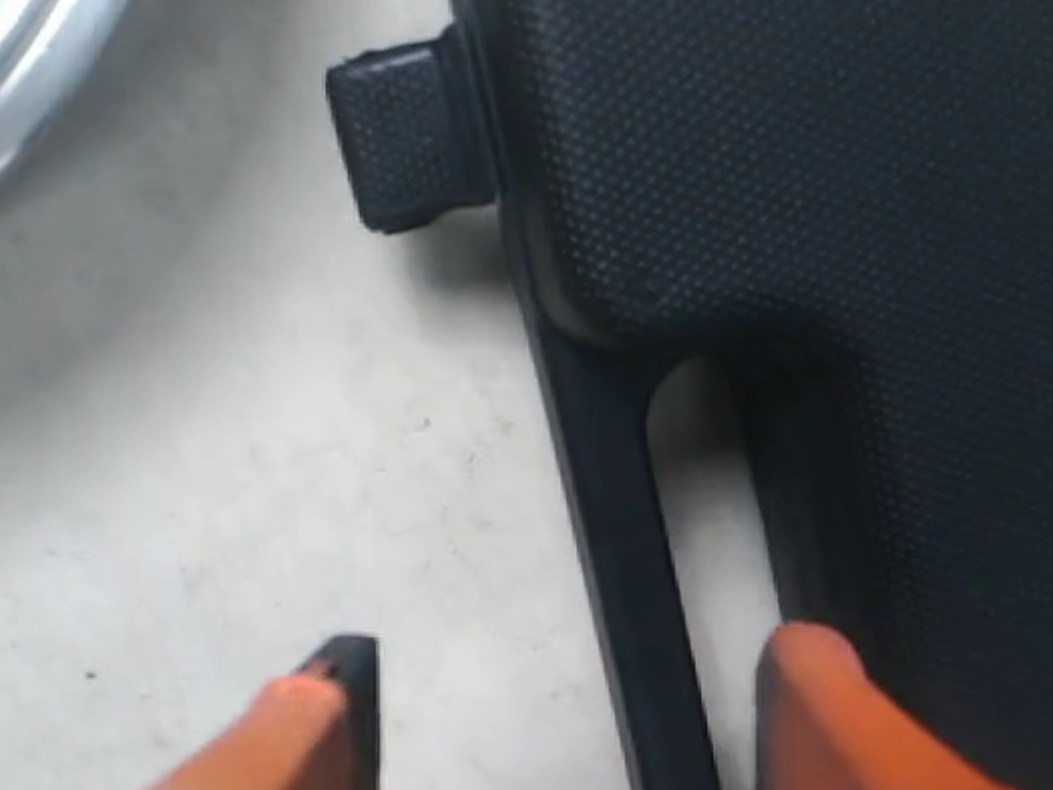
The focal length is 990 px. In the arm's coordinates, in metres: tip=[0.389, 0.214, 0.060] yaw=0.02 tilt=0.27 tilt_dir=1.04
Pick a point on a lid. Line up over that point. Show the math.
Lid: at (13, 55)
Going straight down, the gripper lands at: (518, 553)
Gap right in the image ~ -0.074 m
Gap up in the image ~ 0.081 m
Image right, in the arm's axes = (cos(yaw), sin(yaw)) = (cos(0.02), sin(0.02)) = (1.000, 0.020)
Image up, in the arm's axes = (-sin(yaw), cos(yaw)) = (-0.020, 1.000)
Move = gap right * image right + gap up * image up = -0.074 * (1.000, 0.020) + 0.081 * (-0.020, 1.000) = (-0.076, 0.080) m
New position = tip + move = (0.389, 0.214) + (-0.076, 0.080) = (0.313, 0.294) m
Distance to move = sqrt((-0.076)**2 + 0.080**2) = 0.110 m
Lined up already (within 0.02 m)? 0.110 >= 0.02, so no
